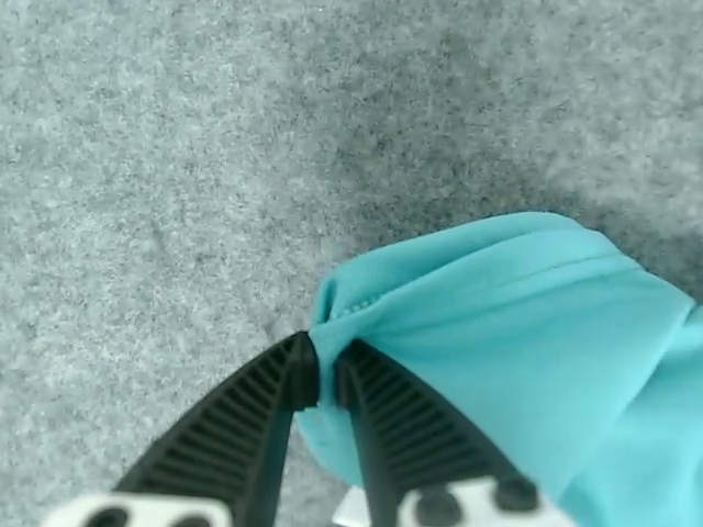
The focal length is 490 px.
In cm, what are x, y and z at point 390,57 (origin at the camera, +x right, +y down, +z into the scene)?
(1.4, -7.3, 17.6)

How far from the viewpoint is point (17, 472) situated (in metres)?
0.197

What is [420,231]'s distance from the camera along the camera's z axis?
18.6 cm

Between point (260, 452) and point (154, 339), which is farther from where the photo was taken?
point (154, 339)

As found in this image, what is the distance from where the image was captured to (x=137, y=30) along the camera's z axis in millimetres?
172

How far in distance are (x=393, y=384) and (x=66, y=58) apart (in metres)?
0.159

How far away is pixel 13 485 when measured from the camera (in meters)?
0.198

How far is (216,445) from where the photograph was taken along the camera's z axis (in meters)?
0.090

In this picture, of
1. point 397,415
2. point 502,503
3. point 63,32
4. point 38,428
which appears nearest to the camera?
point 502,503

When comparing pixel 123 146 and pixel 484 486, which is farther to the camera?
pixel 123 146

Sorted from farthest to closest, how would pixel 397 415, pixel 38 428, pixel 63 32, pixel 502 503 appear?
pixel 38 428, pixel 63 32, pixel 397 415, pixel 502 503

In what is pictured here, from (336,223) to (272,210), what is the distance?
24 millimetres

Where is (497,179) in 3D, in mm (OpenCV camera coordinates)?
(54, -32, 184)

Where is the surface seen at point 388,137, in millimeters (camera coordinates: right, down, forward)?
(14, -46, 180)

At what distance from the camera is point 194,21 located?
0.172 m

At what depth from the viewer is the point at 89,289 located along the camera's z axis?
0.611ft

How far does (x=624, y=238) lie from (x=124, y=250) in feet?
0.614

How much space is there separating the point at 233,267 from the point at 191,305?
22 millimetres

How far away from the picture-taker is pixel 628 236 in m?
0.188

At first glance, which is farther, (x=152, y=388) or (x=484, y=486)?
(x=152, y=388)

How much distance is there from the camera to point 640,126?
0.182 metres

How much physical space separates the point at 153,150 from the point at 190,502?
0.137 m

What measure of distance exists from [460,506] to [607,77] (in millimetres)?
166
